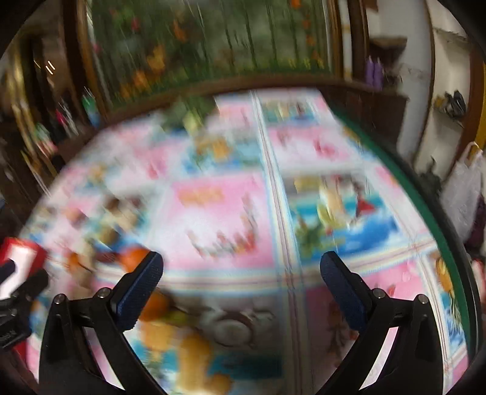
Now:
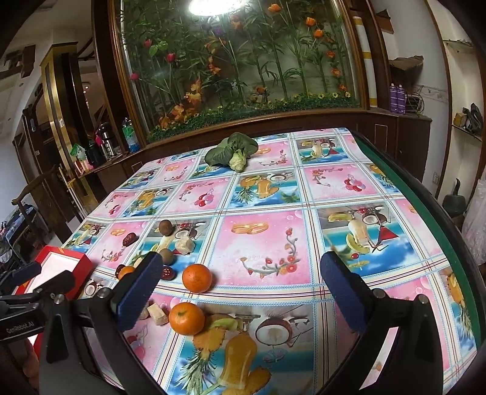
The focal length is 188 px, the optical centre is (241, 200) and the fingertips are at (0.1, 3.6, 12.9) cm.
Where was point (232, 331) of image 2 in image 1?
[183, 329]
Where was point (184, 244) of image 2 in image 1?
[129, 221]
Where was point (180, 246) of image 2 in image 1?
[125, 223]
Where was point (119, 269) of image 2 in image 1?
[69, 256]
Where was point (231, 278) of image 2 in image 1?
[177, 261]
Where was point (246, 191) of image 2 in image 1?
[201, 156]
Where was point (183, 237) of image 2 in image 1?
[128, 213]
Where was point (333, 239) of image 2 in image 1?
[302, 212]
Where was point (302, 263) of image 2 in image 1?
[262, 241]
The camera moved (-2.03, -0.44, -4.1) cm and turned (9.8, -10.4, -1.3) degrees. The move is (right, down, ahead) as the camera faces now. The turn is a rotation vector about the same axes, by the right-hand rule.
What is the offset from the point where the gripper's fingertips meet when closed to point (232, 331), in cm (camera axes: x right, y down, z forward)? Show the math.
Same point in image 1: (183, 329)
Lens distortion: significant, but it mostly cancels in the depth
With the camera's turn undone = (183, 329) rotated by (-9.8, 10.4, 1.3) degrees = (210, 375)
Disparity in y = 375 − 331 = 44 px
Pixels from centre = 375 − 200 = 175 px
Depth = (focal length × move down − pixels from centre × move ahead) ÷ disparity = (188 × (-0.44) − 175 × (-4.1)) ÷ 44 = (-82.72 − (-717.5)) ÷ 44 = 634.78 ÷ 44 = 14.4 cm
Right of the camera ≈ -0.8 cm
Down from the camera ≈ 12.3 cm
Offset = (right, down, depth) − fingertips = (-0.8, 12.3, 14.4) − (0.1, 3.6, 12.9) = (-0.9, 8.7, 1.5) cm
Between the fingers? no
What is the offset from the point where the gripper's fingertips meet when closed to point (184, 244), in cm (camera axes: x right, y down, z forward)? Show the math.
Same point in image 1: (129, 221)
Lens distortion: too large to triangulate
Depth by eye ≈ 24.3 cm
Right of the camera ≈ -7.7 cm
Down from the camera ≈ 6.1 cm
Offset = (right, down, depth) − fingertips = (-7.7, 6.1, 24.3) − (0.1, 3.6, 12.9) = (-7.8, 2.5, 11.4) cm
Between the fingers? no
